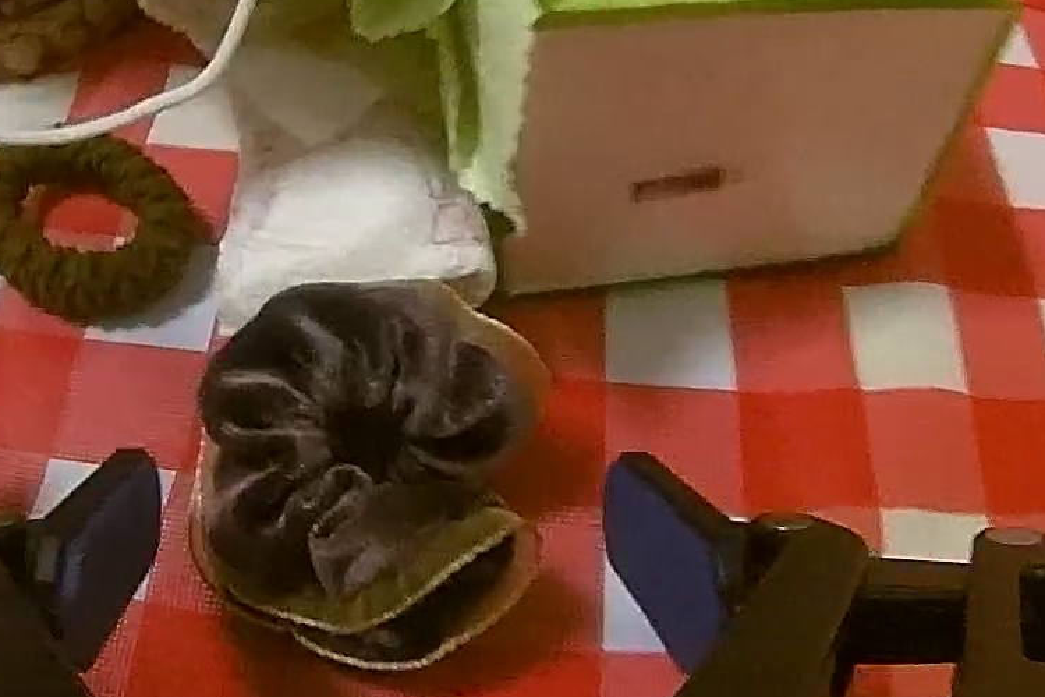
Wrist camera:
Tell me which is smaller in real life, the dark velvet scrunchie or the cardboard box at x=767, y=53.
dark velvet scrunchie

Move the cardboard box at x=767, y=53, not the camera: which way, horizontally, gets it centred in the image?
left

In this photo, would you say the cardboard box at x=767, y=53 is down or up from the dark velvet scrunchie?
up

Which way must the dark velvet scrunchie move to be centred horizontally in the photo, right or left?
right

